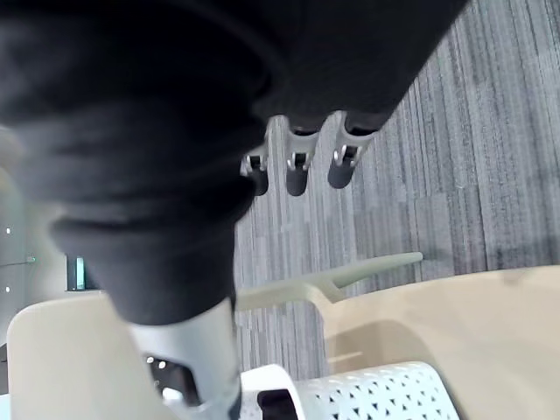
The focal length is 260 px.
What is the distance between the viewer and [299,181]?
0.659 ft

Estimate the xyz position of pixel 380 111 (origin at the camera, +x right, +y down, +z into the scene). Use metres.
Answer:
(0.032, -0.033, 0.079)

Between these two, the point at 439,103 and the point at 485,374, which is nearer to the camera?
the point at 485,374

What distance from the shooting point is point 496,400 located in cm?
16.7

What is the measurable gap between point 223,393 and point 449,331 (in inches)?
7.56

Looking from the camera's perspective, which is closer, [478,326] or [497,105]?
[478,326]

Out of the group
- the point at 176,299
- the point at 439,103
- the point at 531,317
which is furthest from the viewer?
the point at 439,103

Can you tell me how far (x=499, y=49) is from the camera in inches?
19.04

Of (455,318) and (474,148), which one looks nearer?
(455,318)

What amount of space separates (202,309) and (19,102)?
51 millimetres

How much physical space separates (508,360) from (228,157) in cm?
22.1

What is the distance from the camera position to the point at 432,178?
594mm

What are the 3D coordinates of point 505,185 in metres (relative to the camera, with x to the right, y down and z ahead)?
(0.433, -0.067, 0.486)

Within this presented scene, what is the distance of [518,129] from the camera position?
18.38 inches

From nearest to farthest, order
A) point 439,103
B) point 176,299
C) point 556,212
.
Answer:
point 176,299, point 556,212, point 439,103

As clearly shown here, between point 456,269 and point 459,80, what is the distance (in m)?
0.396

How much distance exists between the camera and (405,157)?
25.46 inches

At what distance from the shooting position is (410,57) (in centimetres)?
6.4

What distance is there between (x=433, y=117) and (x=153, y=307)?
2.302ft

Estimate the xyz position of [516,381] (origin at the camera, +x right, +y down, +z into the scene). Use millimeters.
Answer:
(153, 100, 161)

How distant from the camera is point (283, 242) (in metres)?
1.091

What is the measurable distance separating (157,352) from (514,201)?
24.61 inches

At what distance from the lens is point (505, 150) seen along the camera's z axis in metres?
0.484
